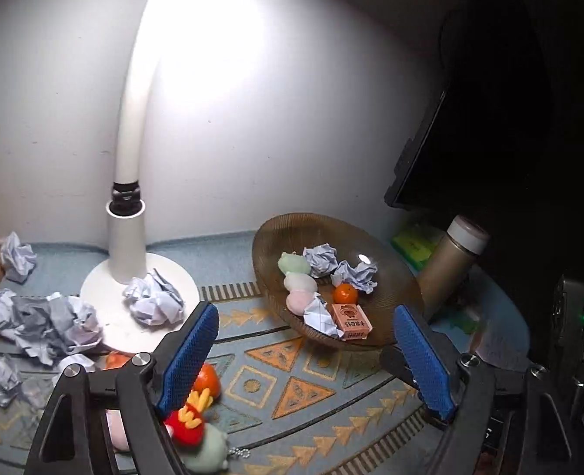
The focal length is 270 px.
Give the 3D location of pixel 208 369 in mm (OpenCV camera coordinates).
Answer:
(-82, 128, 227)

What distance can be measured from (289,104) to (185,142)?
14.8 cm

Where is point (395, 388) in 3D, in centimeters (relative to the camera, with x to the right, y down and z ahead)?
(14.0, 20.9, 30.7)

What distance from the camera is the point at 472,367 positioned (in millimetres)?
64

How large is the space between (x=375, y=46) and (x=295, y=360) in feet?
1.526

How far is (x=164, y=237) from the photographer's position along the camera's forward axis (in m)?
0.371

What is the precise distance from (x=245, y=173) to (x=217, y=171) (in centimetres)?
4.1

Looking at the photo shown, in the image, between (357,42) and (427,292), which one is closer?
(357,42)

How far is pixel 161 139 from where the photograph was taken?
28.6cm

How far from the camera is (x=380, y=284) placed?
1.462 ft

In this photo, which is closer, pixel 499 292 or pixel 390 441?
pixel 390 441

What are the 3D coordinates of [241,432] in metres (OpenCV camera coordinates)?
(-0.052, 0.195, 0.213)

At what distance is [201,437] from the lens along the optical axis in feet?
0.562

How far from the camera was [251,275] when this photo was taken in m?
0.406

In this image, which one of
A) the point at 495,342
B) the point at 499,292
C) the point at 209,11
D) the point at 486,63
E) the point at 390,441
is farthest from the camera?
the point at 499,292

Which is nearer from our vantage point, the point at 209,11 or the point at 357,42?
the point at 209,11

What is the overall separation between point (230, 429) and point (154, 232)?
0.928ft

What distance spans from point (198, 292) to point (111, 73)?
0.948 ft

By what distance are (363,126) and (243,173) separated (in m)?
0.215

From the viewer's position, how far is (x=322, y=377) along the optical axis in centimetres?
29.7

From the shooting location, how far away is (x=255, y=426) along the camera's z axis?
0.222m

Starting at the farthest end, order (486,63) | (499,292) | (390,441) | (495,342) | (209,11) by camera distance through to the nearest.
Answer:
(499,292) > (495,342) > (486,63) > (390,441) > (209,11)

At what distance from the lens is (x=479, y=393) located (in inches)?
2.11
